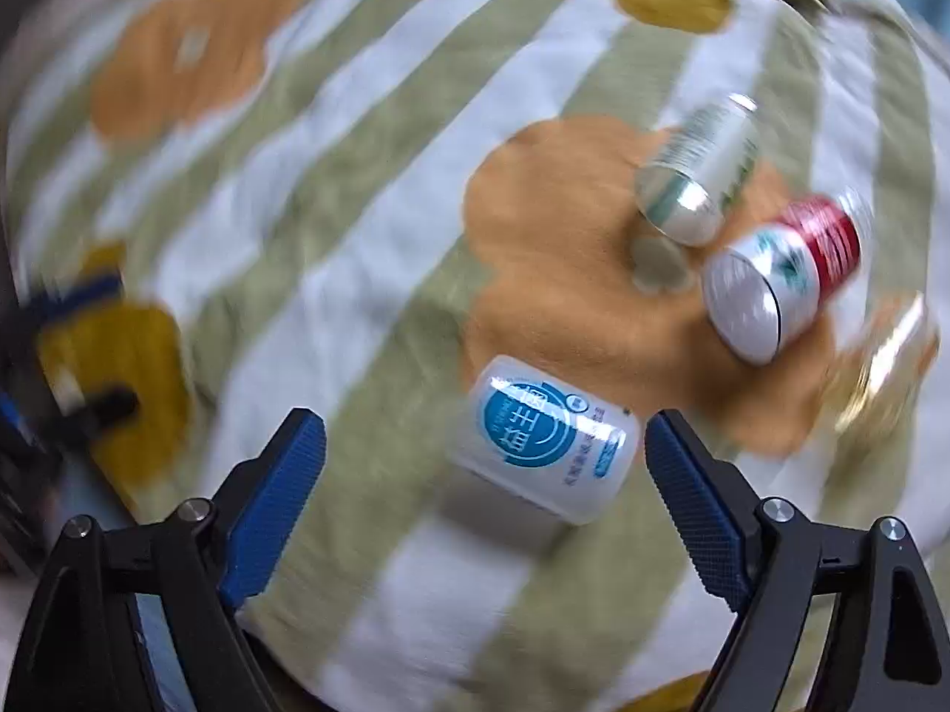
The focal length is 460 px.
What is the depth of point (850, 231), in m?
0.186
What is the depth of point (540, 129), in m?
0.285
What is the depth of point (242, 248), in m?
0.279
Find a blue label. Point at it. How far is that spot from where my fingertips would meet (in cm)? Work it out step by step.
Where the fingertips would meet: at (485, 418), depth ≈ 12.9 cm
Blue label: at (527, 418), depth ≈ 15.1 cm
Forward = object depth - fingertip depth = 15.1 - 12.9 = 2.2 cm
Right of the fingertips ≈ 1.4 cm
Down from the fingertips ≈ 0.6 cm
Total distance = √(forward² + right² + down²) = √(2.2² + 1.4² + 0.6²) = 2.7 cm
